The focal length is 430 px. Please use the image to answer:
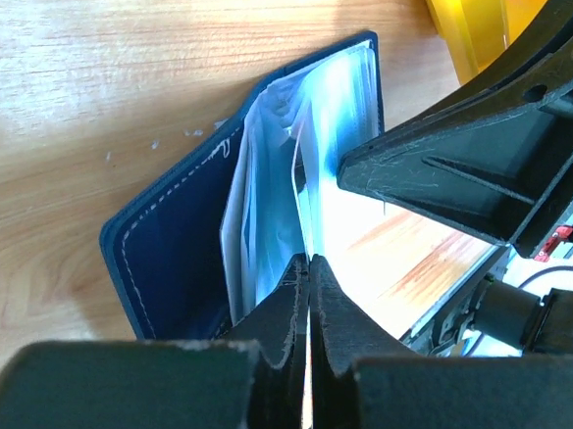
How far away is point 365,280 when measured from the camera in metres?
0.270

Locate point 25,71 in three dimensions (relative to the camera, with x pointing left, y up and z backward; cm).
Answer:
(6.1, 3.3, -10.2)

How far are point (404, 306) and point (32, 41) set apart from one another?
12.03 inches

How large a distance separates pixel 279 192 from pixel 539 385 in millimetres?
138

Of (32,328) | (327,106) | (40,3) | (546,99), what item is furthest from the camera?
(327,106)

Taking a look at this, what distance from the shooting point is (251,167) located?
15.5cm

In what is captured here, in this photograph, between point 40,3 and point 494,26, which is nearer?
point 40,3

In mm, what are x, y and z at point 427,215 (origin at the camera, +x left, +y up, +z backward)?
(-63, -1, -185)

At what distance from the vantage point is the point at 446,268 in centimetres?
38.7

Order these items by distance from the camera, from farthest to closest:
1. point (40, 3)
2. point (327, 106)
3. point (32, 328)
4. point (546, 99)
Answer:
point (327, 106)
point (546, 99)
point (32, 328)
point (40, 3)

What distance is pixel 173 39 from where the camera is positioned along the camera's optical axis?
125 mm

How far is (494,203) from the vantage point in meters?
0.183

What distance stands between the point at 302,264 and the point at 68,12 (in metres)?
0.091

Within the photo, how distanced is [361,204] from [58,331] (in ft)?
0.503

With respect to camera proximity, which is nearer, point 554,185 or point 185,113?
point 185,113

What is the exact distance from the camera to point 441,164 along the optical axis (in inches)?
6.75

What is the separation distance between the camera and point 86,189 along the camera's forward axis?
121mm

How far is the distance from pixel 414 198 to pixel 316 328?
11.7 centimetres

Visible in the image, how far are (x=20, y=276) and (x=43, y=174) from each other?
28mm

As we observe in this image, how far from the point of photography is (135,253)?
13.3 cm

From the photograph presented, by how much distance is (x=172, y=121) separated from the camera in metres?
0.133

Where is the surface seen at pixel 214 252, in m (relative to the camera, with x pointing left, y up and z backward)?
(0.026, -0.014, -0.156)

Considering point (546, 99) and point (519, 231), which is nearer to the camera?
point (546, 99)
